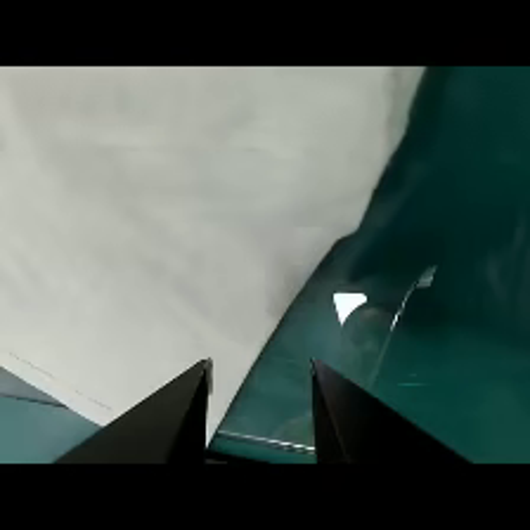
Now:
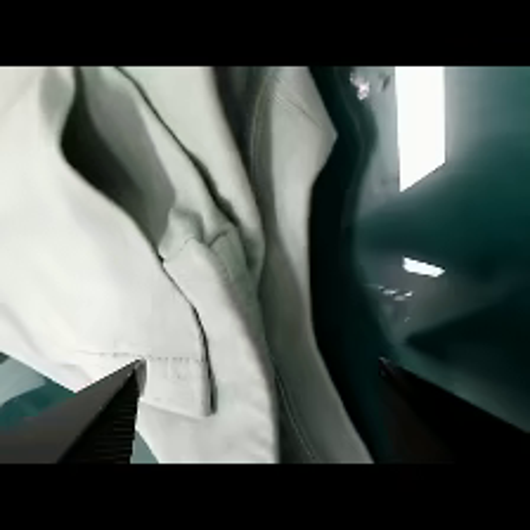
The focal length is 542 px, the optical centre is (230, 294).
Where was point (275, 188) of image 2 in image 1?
out of view
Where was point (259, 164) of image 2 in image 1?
out of view
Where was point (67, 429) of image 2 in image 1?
on the gripper
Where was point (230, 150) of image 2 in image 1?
out of view
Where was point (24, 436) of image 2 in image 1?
on the gripper
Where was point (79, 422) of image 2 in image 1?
on the gripper
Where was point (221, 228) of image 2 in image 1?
out of view
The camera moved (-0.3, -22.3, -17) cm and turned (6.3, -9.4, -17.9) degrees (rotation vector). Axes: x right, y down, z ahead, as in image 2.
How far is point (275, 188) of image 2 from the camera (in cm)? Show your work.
In image 1: out of view, so can't triangulate
Depth by eye ≈ 16.1 cm
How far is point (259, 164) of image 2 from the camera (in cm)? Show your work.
In image 1: out of view, so can't triangulate
Depth by eye ≈ 15.9 cm
